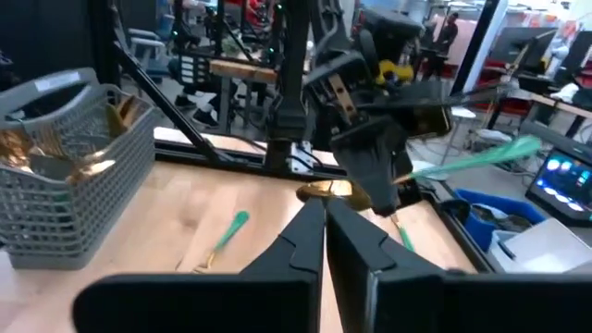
how far the tray at (64, 185) from the spot at (293, 99)
Use inches. Answer in JSON.
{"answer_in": 16.1}
Can you tell me whether the spot at (535, 104) or the fork at (232, 227) is closer to the camera? Answer in JSON.
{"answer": "fork at (232, 227)"}
what depth is the spot at (507, 170) at
Use inches. Answer in JSON.
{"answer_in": 131.6}
